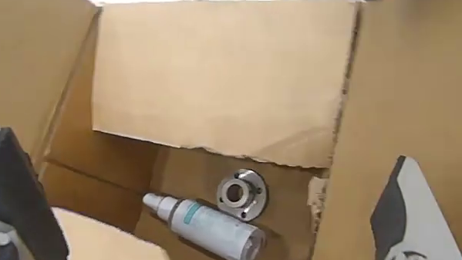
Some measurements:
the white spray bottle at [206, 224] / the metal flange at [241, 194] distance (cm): 5
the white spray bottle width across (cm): 4
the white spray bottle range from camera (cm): 36
